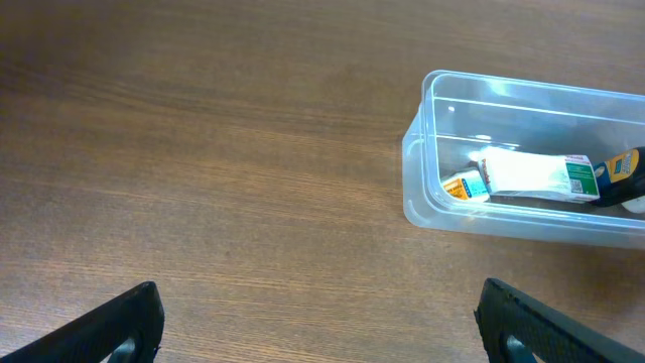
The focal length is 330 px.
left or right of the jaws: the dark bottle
Right.

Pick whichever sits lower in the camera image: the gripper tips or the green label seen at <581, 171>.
The gripper tips.

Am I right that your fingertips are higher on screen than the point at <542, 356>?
Yes.

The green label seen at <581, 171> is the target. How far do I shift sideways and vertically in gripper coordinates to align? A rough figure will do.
Right: 283 mm / down: 74 mm.

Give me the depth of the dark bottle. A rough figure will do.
340 mm.

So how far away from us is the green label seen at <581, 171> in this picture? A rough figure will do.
356 mm.

